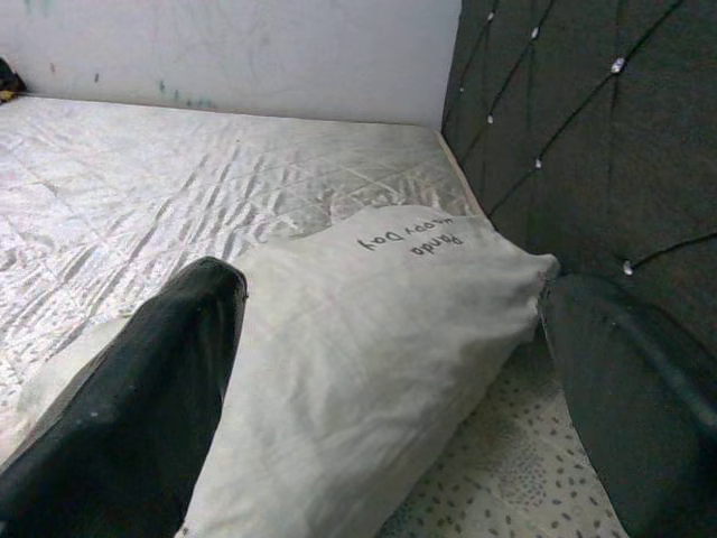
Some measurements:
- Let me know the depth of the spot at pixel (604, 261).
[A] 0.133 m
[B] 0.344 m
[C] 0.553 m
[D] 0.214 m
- [C] 0.553 m
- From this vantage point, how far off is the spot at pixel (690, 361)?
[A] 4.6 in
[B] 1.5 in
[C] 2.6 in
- [C] 2.6 in
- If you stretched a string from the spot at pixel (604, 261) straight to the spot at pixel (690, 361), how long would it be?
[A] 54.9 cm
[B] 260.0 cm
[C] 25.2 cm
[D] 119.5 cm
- [A] 54.9 cm
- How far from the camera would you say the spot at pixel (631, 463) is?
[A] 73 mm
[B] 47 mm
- [A] 73 mm
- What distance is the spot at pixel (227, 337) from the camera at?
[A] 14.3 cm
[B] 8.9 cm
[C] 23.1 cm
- [B] 8.9 cm
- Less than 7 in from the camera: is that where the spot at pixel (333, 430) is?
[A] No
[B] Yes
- [A] No
